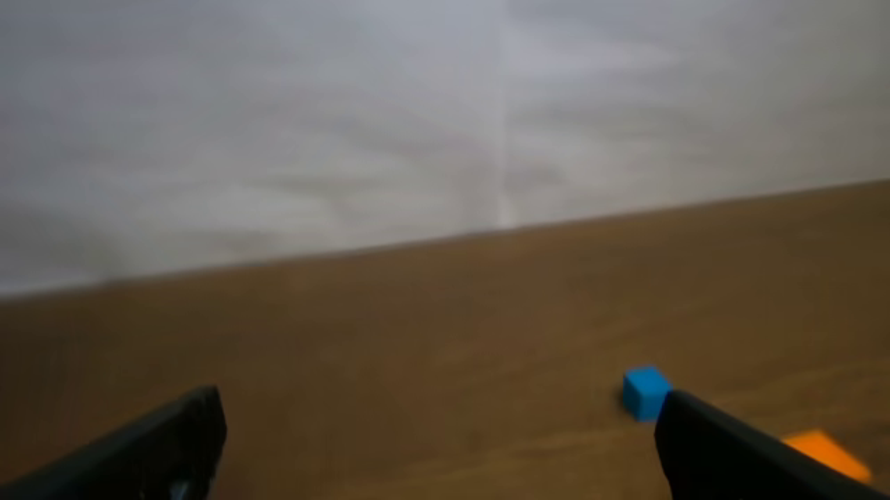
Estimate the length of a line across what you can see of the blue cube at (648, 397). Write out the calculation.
Real size ≈ 4.3 cm
Opposite edges: (648, 367), (648, 420)
Size in the image = 420 - 367 = 53 px
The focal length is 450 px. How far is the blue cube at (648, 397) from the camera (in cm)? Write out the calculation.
Distance from the camera = focal length * real size / size in the image = 450 * 4.3 / 53 = 36.5 cm
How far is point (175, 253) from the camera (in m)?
0.595
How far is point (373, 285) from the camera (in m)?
0.599
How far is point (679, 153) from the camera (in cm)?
71.1
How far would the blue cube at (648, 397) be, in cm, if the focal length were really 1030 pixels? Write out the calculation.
Distance from the camera = focal length * real size / size in the image = 1030 * 4.3 / 53 = 83.6 cm
